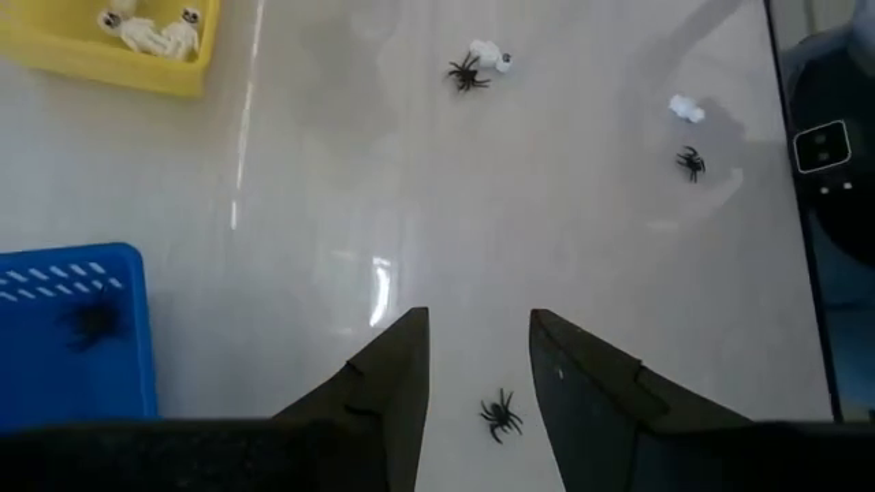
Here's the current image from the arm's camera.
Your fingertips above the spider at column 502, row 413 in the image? Yes.
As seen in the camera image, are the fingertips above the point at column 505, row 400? Yes.
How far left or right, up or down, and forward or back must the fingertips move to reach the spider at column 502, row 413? The spider at column 502, row 413 is 3.0 cm right, 14.9 cm down and 14.5 cm forward.
